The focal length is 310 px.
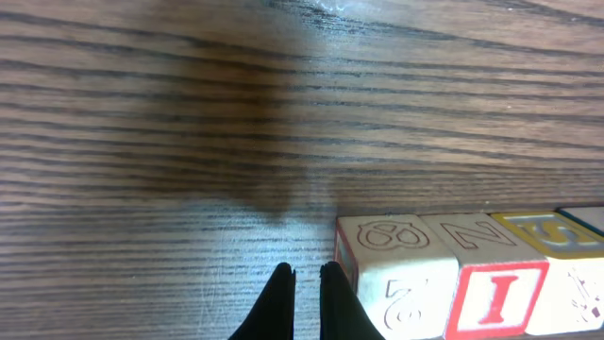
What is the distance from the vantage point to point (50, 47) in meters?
0.083

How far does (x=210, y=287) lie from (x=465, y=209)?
10.2 centimetres

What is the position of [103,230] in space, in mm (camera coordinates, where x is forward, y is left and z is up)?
(104, 68, -20)

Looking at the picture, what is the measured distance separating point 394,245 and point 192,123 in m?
0.073

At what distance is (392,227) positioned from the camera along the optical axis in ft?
0.345

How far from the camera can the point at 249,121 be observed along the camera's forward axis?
0.317 feet

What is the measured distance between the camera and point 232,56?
8.9 centimetres

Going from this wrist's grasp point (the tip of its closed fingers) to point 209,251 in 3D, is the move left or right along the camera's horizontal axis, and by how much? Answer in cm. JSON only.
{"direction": "left", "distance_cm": 3.3}

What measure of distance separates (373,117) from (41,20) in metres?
0.098

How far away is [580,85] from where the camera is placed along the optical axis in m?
0.105

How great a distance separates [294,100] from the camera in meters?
0.096

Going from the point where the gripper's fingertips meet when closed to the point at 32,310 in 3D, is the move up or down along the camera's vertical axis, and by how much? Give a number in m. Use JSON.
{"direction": "down", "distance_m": 0.017}

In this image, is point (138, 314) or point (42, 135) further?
point (138, 314)

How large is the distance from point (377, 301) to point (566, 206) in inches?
3.71

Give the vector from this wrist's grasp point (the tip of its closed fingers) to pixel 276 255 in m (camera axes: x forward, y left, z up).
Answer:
(0.020, 0.009, 0.002)

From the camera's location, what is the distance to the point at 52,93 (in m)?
0.087

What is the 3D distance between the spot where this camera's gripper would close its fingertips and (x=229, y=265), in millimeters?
33

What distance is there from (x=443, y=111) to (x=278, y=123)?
0.181ft

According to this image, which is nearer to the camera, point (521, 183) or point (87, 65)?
point (87, 65)

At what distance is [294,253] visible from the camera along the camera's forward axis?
11.6 cm

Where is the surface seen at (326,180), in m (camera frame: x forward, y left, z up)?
(0.107, -0.008, -0.003)

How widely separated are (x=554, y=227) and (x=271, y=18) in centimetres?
12.1

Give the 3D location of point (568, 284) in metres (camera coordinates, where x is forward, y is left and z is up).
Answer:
(0.095, -0.083, -0.036)

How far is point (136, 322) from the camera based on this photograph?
4.68 inches
